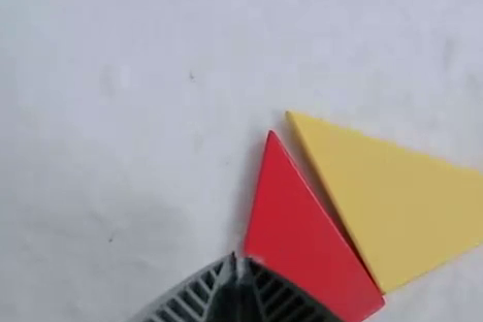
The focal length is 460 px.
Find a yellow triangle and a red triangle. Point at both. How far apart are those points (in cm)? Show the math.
Yellow triangle: at (414, 208), depth ≈ 14.9 cm
Red triangle: at (292, 236), depth ≈ 15.0 cm
Difference in the image plane ≈ 4.0 cm
Depth difference = 15.0 − 14.9 = 0.1 cm
Total distance = √(difference in the image plane² + depth difference²) = √(4.0² + 0.1²) = 4.0 cm
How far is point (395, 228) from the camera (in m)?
0.15
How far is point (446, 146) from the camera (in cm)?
16.3
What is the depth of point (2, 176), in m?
0.16
